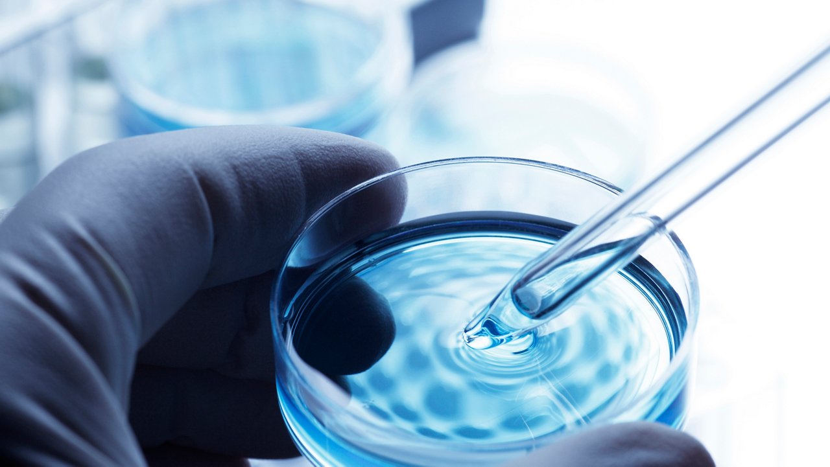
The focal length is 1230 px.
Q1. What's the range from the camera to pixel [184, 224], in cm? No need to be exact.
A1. Roughly 18 centimeters

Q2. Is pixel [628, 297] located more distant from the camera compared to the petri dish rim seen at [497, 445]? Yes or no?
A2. Yes

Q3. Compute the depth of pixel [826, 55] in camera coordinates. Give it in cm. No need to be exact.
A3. Roughly 16 centimeters

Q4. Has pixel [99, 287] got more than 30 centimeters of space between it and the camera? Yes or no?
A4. No

